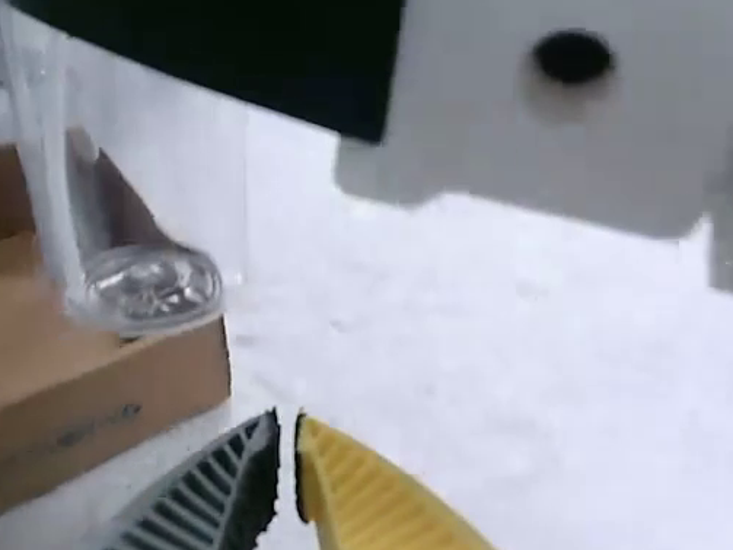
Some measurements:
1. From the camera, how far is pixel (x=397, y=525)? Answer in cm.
9.7 cm
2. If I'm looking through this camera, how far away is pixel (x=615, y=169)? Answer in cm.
6.9 cm
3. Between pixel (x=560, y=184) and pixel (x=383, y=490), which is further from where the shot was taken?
Pixel (x=383, y=490)
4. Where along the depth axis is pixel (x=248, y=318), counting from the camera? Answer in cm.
30.9 cm
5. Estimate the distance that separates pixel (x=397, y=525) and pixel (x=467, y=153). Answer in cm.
5.6 cm
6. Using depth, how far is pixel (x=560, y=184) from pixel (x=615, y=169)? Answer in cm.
0.6 cm
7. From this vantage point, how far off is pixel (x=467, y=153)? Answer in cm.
7.3 cm
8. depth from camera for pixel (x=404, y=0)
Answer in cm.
6.6 cm
